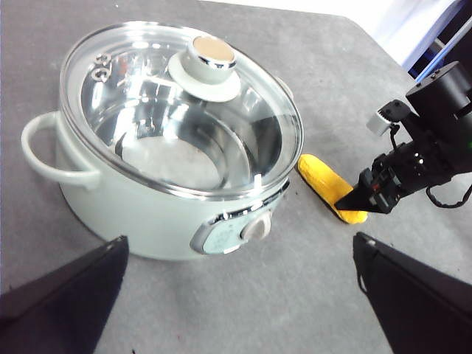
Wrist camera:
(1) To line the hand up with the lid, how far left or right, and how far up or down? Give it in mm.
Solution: left by 85; up by 3
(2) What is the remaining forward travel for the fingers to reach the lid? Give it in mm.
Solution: 324
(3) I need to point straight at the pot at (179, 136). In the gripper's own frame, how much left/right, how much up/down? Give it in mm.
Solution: left by 85; down by 36
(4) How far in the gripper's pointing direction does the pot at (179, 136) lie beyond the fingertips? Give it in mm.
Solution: 334
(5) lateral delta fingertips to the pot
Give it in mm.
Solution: left by 85
